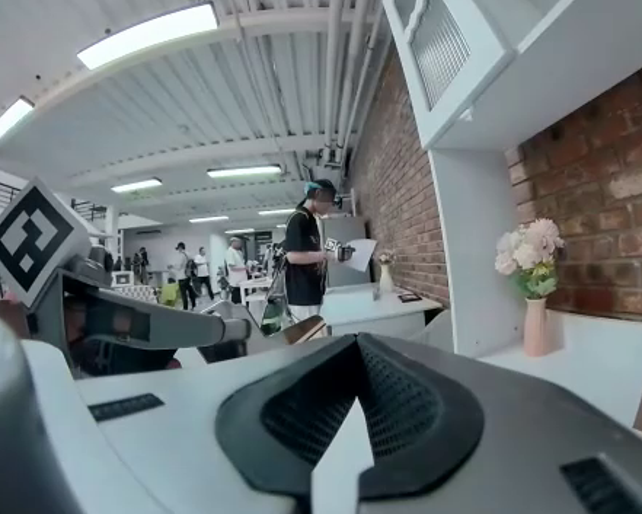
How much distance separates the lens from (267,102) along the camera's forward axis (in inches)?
88.61

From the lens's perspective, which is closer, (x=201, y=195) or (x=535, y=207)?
(x=535, y=207)

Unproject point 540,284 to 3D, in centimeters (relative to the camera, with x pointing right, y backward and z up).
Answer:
(42.6, -30.9, -7.1)

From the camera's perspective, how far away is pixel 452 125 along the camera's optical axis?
1.088 ft

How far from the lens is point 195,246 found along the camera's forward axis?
4.16m

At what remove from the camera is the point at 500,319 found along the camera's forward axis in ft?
1.39

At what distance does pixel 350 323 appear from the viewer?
3.304 feet

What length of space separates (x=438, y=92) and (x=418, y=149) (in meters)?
0.83

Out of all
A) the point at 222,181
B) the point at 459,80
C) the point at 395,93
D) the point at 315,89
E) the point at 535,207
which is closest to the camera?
the point at 459,80

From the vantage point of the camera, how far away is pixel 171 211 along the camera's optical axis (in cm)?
408.7

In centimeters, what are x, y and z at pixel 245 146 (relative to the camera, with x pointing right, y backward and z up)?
(-118.6, -304.1, 162.4)

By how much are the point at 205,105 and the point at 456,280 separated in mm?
3066

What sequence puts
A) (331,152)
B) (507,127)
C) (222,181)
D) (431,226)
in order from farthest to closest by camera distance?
(222,181) > (331,152) > (431,226) > (507,127)

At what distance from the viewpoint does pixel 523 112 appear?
0.25 metres

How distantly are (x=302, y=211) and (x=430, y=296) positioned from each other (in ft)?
3.20

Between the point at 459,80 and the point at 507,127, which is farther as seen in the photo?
the point at 507,127

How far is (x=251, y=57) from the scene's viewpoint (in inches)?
61.41

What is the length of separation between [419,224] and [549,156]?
867mm

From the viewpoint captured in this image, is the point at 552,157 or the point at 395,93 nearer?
the point at 552,157

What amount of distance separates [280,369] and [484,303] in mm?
518

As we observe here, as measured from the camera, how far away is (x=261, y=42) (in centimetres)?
140.2

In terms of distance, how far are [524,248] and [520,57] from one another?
307 millimetres

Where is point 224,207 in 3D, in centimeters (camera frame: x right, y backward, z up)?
(-187.0, -409.9, 91.1)
